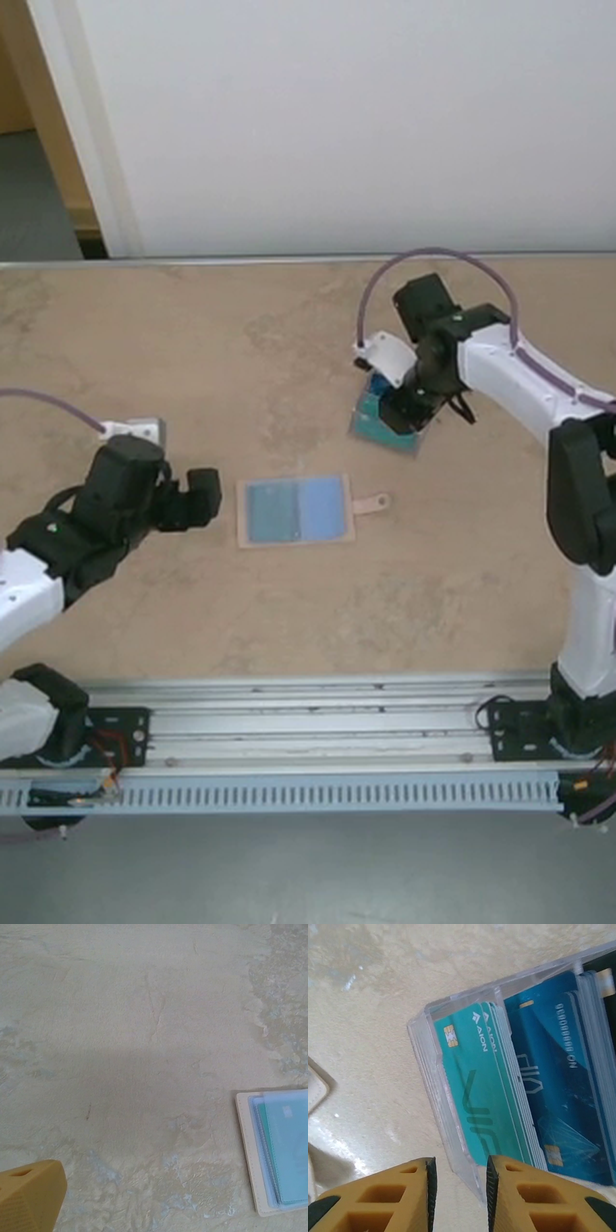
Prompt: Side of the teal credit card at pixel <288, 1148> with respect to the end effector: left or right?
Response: right

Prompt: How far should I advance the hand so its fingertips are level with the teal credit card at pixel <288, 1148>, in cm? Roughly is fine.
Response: 11

